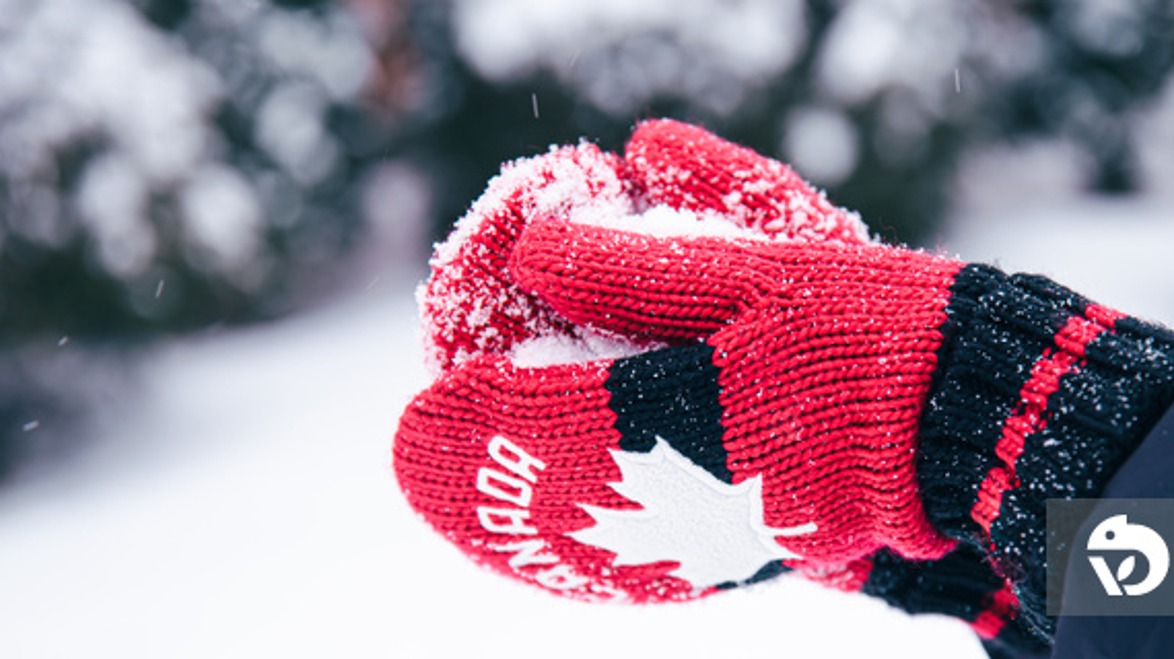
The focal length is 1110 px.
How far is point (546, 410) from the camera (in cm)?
35.3
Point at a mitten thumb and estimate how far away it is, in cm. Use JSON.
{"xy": [639, 279], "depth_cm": 34.9}
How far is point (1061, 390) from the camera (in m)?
0.310
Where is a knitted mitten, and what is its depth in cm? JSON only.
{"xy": [779, 408], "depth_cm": 34.4}
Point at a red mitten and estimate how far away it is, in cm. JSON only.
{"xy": [604, 194], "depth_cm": 39.3}
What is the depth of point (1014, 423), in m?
0.319
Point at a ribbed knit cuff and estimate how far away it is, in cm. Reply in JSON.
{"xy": [1037, 412], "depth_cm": 31.4}
